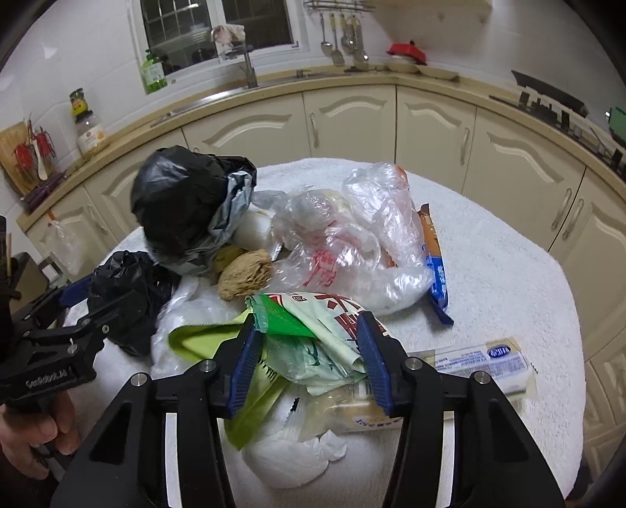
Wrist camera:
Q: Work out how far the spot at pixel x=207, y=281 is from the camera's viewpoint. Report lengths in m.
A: 0.16 m
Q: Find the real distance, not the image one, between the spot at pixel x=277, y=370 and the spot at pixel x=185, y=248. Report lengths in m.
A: 0.09 m
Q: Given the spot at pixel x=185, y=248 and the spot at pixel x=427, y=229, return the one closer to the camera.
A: The spot at pixel x=185, y=248
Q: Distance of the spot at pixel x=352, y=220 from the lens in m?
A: 0.17 m
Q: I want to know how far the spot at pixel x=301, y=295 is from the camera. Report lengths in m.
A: 0.12 m
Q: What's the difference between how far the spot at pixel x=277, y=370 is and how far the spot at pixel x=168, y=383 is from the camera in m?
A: 0.04 m
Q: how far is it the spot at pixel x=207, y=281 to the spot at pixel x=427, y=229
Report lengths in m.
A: 0.17 m
